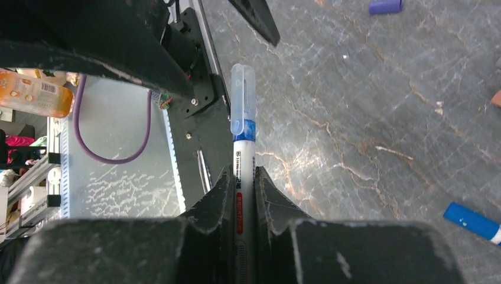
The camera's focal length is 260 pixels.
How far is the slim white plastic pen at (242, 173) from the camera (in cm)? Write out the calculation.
Physical size ≈ 1.0 cm
Edge pixels: (233, 173), (254, 174)
Size in the image = sqrt((254 - 233)^2 + (174 - 173)^2) = 21 px
Distance from the camera = focal length * physical size / size in the image = 260 * 1.0 / 21 = 12.4 cm
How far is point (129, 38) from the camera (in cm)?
13.5
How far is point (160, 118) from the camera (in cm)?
44.5
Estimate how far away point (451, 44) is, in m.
0.24
